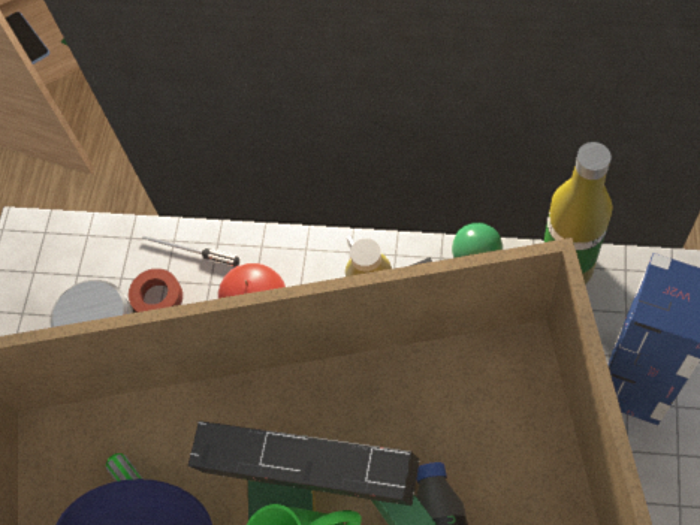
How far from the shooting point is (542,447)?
1024 mm

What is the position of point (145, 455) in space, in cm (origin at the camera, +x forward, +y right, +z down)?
(105.8, -21.2, 20.1)

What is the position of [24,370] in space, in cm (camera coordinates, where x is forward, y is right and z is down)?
(99.5, -31.6, 10.5)

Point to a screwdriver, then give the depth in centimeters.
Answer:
(205, 253), 114.6 centimeters

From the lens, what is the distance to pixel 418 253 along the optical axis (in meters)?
1.137

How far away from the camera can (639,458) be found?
1014 millimetres

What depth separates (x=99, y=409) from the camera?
108.5 centimetres

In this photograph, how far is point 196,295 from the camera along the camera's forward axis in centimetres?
113.8

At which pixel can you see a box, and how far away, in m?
[305,462], 0.898 m

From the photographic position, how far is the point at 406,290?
3.160 ft

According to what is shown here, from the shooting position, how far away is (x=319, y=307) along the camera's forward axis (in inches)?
38.08

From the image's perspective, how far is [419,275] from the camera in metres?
0.938
